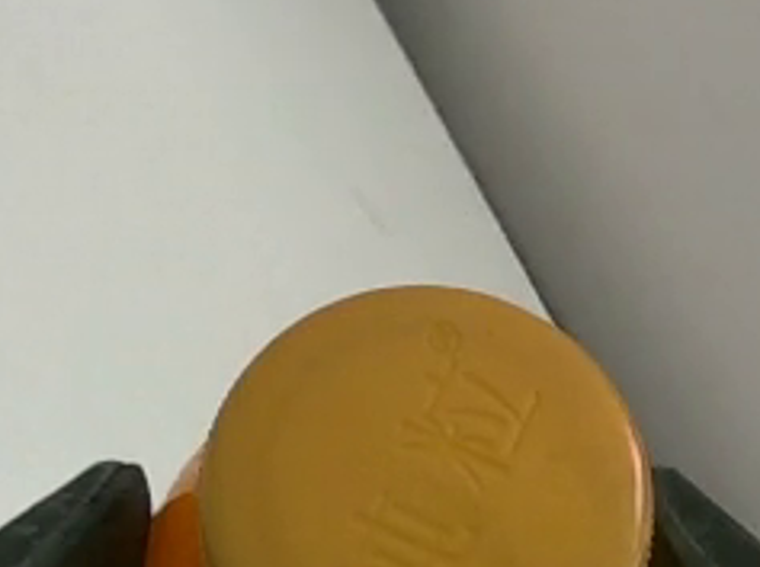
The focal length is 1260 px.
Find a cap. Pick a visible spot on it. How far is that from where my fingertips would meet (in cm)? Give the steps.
Where the fingertips would meet: pixel (382, 495), depth ≈ 14.9 cm
Cap: pixel (428, 469), depth ≈ 11.3 cm
Ahead = object depth - fingertip depth = 11.3 - 14.9 = -3.6 cm
Right of the fingertips ≈ 0.6 cm
Down from the fingertips ≈ -0.6 cm
Straight-line distance = √(ahead² + right² + down²) = √((-3.6)² + 0.6² + (-0.6)²) = 3.7 cm
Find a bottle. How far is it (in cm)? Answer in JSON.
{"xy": [399, 549], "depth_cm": 10.9}
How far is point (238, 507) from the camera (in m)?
0.111
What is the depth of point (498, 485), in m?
0.113
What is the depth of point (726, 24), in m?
0.747
